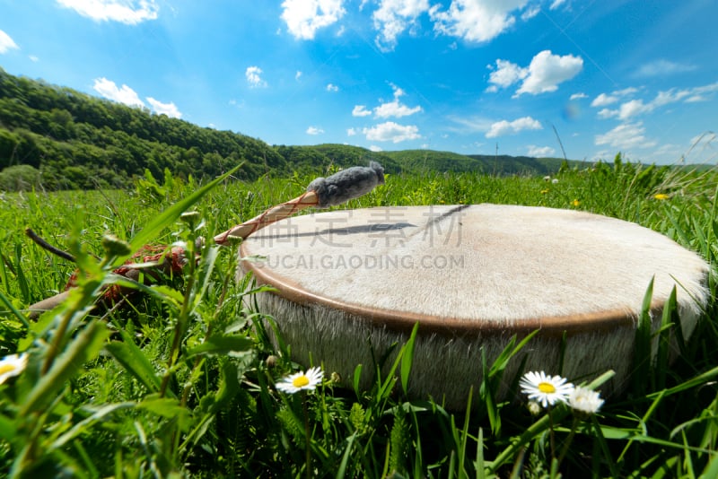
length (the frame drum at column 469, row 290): 15.3 in
